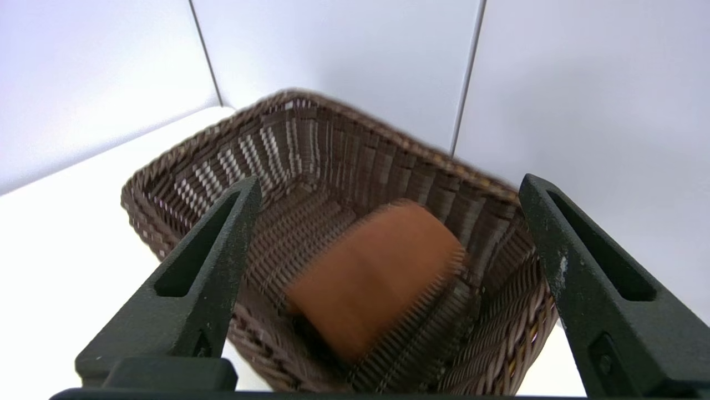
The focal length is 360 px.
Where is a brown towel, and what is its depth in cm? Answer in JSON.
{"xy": [356, 290], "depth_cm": 24.0}
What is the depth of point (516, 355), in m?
0.178
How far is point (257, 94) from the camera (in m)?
0.468
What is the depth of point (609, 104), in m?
0.191
